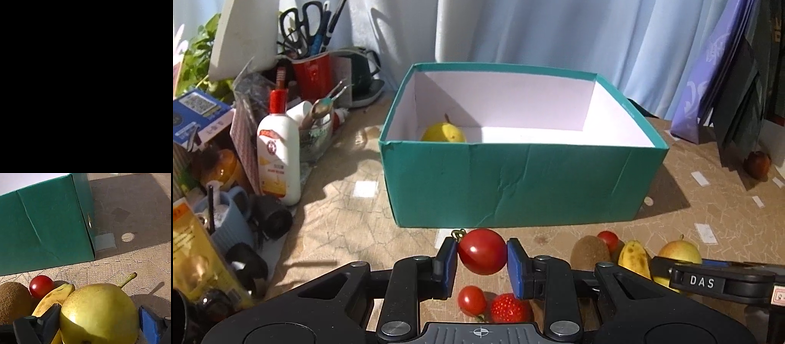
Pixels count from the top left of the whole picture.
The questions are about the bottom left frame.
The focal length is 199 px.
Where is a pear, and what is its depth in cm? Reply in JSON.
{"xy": [99, 324], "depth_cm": 11.1}
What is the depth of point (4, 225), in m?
0.19
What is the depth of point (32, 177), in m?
0.35
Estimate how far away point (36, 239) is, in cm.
20.8
